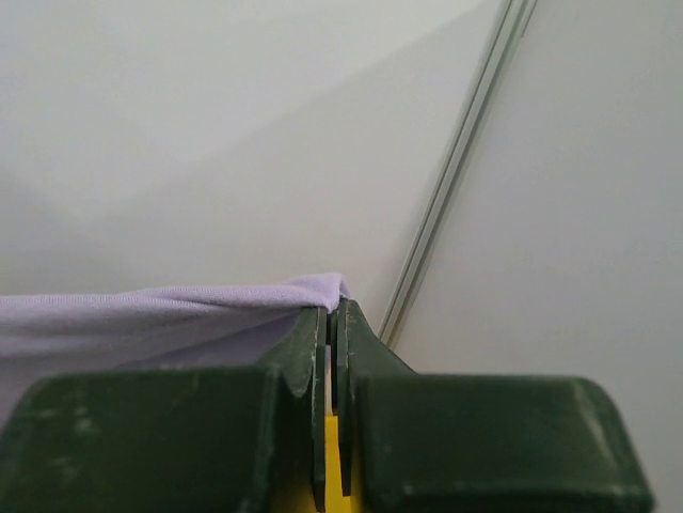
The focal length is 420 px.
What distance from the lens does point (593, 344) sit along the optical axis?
0.421 meters

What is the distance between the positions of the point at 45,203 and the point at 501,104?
2.281ft

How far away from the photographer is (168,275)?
0.703 meters

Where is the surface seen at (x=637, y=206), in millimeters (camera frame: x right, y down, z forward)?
(285, -48, 401)

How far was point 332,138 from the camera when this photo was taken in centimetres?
64.5

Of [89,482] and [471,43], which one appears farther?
[471,43]

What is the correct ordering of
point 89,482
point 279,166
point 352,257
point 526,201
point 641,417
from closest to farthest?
point 89,482, point 641,417, point 526,201, point 279,166, point 352,257

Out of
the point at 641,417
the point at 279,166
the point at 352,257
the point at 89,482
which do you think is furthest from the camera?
the point at 352,257

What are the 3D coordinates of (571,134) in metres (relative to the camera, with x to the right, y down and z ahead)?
(0.268, -0.143, 0.487)

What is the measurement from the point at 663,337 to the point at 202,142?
1.975 feet

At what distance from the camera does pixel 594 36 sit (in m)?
0.478

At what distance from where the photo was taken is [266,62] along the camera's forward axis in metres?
0.585

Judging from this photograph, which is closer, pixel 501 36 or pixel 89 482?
pixel 89 482

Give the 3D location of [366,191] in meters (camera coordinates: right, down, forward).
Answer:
(0.039, -0.106, 0.694)

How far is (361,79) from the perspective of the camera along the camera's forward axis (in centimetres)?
61.5

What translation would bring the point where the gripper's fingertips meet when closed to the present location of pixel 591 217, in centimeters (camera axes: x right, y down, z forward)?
(27.0, -6.0, 29.7)

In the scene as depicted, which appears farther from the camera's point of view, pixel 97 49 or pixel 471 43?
pixel 471 43

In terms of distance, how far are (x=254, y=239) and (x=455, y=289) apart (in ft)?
1.103

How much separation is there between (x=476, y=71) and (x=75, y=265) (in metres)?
0.704

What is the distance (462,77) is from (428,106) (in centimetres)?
6.6

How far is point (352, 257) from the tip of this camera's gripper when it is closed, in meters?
0.597

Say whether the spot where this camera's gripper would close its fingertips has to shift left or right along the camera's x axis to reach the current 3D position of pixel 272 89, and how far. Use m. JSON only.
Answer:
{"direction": "left", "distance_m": 0.099}

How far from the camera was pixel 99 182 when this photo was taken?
618 mm

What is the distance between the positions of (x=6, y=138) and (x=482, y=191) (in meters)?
0.681

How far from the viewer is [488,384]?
0.033 m

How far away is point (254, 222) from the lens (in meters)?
0.686

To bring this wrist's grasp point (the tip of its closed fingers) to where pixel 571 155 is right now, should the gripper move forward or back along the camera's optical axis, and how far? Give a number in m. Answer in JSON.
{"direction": "forward", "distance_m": 0.333}
